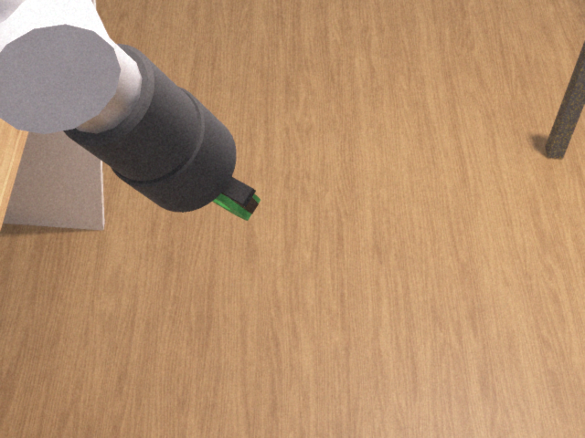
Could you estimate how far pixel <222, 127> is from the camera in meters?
about 0.72 meters
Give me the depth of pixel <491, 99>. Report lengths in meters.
about 2.42 meters
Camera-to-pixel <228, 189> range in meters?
about 0.72 meters
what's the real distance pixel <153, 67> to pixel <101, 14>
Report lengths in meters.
about 1.96 meters
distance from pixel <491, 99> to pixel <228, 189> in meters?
about 1.80 meters
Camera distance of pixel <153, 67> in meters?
about 0.63 meters
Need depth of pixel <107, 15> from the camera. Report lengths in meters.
about 2.50 meters
